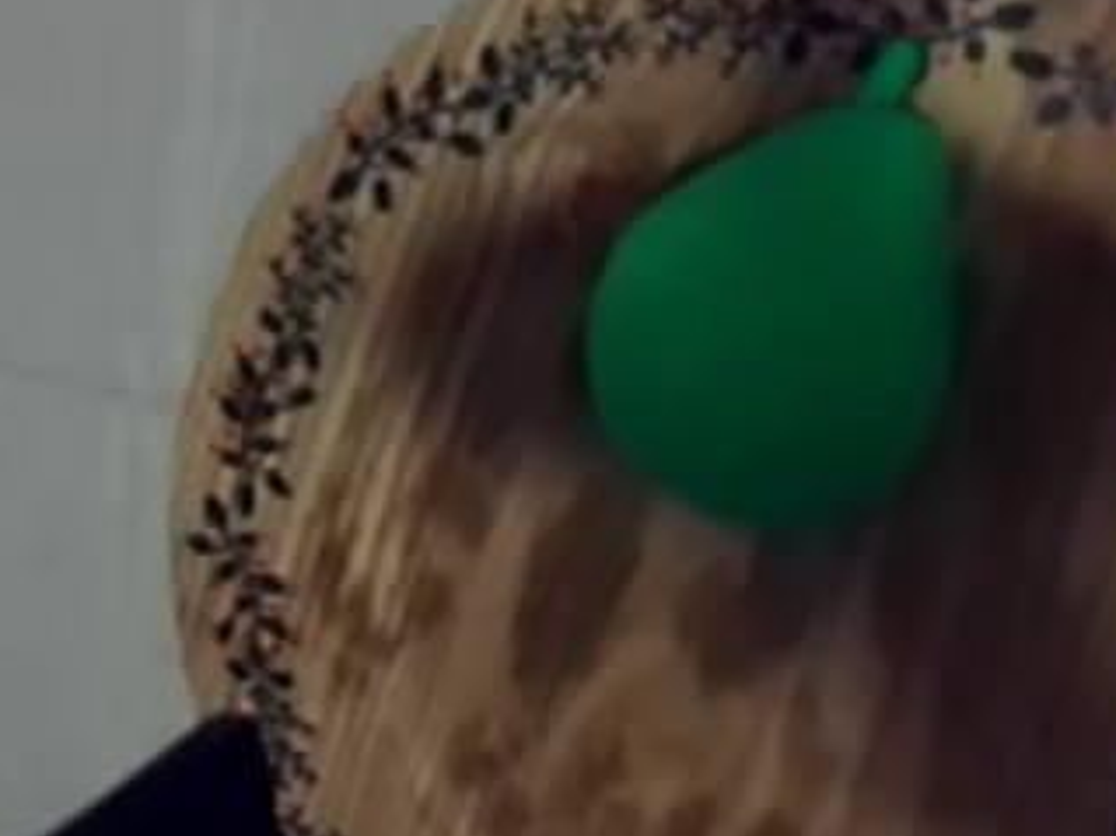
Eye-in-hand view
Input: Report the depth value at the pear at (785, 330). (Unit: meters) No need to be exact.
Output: 0.23 m
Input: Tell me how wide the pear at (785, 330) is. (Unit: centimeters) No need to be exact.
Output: 7 cm
